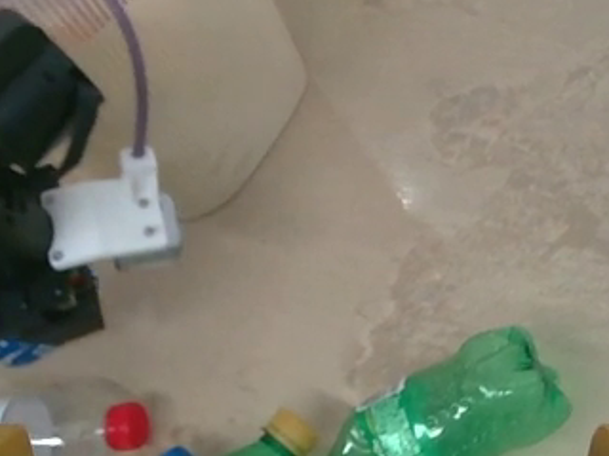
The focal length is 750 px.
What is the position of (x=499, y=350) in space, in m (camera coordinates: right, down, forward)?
(0.101, 0.063, 0.394)

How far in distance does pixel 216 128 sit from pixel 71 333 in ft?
0.66

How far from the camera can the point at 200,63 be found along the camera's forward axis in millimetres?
562

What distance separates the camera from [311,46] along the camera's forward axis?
71.4 centimetres

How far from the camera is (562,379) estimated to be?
0.43 meters

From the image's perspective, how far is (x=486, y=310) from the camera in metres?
0.48

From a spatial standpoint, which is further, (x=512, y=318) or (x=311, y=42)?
(x=311, y=42)

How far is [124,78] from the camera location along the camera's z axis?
522 mm

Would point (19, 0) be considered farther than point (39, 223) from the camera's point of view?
Yes

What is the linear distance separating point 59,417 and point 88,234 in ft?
0.68

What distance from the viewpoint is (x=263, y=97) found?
628 mm

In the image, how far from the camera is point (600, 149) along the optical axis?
511 millimetres

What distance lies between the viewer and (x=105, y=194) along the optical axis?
0.45m

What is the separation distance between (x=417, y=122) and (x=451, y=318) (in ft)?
0.59

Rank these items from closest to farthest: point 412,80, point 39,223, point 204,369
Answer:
point 39,223 → point 204,369 → point 412,80

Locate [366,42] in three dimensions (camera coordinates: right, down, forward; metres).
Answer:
(0.057, -0.171, 0.683)

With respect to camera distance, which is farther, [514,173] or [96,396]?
[96,396]

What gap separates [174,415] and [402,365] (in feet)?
0.56

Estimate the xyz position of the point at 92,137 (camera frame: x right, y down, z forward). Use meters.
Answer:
(-0.159, -0.068, 0.560)

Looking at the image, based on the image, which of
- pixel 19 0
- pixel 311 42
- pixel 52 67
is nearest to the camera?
pixel 52 67

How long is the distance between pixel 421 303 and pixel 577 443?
0.13 m

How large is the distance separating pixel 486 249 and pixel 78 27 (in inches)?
12.06

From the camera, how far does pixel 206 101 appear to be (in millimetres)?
580
